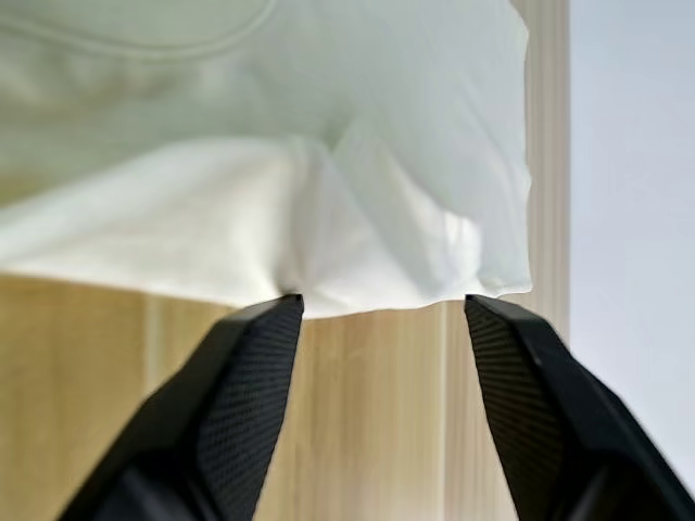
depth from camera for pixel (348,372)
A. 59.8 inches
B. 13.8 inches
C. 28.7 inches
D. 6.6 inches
D. 6.6 inches
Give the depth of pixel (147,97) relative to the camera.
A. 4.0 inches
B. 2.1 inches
A. 4.0 inches
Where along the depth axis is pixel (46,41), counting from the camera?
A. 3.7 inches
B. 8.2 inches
A. 3.7 inches
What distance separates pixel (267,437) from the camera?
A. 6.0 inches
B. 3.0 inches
B. 3.0 inches
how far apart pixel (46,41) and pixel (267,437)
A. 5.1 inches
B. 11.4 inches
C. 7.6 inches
A. 5.1 inches
